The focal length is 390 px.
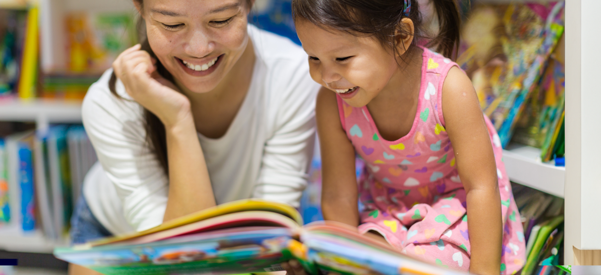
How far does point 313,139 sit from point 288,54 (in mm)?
218

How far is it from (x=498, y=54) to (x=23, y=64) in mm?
1510

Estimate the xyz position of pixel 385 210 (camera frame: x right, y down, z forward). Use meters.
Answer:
(0.18, 0.15, 0.83)

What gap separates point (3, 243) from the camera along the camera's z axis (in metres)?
1.37

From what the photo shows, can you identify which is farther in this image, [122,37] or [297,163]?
[122,37]

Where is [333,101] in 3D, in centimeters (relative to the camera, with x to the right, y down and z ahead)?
(7, -7, 80)

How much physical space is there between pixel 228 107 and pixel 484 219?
1.93ft

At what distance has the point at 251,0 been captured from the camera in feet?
2.60

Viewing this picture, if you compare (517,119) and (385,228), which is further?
(517,119)

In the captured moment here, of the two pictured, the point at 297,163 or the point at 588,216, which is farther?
the point at 297,163

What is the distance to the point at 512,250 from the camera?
726 millimetres

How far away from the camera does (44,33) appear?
1.33 metres

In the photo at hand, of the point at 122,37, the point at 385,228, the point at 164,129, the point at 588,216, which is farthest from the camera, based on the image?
the point at 122,37

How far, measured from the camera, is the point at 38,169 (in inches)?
52.5

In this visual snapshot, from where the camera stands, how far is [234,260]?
476 mm

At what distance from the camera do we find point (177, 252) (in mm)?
462

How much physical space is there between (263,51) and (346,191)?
1.32ft

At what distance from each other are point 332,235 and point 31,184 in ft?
4.36

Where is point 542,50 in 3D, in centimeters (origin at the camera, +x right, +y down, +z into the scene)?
(52, -19, 85)

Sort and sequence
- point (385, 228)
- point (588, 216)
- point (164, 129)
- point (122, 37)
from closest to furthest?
point (588, 216)
point (385, 228)
point (164, 129)
point (122, 37)

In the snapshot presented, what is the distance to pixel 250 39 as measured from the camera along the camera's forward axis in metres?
0.95

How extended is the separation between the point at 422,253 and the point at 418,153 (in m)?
0.19

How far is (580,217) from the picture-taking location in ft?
2.11
